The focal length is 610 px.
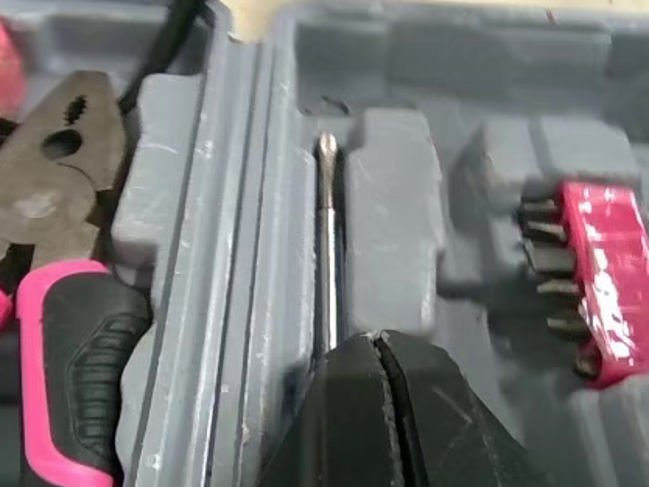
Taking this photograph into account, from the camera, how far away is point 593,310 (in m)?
0.113

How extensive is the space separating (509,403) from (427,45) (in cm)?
9.8

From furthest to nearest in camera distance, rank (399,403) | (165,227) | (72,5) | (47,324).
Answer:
(72,5) → (165,227) → (47,324) → (399,403)

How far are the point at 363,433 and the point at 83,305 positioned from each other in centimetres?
5.9

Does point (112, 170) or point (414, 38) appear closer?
point (112, 170)

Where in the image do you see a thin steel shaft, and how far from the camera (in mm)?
[327, 252], 123 mm

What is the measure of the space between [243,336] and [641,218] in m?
0.087

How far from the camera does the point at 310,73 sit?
163mm

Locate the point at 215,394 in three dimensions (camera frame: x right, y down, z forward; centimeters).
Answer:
(-1.8, 2.5, 9.9)

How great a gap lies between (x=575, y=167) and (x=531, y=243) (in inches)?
0.81

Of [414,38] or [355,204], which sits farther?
[414,38]

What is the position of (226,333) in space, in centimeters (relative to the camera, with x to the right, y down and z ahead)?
(-1.7, 1.6, 10.6)

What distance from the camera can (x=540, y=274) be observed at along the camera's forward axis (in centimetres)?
12.4

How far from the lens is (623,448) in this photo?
99 millimetres

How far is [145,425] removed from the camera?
95 millimetres

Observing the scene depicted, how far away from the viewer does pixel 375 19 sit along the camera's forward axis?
16.2cm

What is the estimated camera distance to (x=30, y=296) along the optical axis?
10.3 centimetres

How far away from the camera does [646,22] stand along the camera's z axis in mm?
167
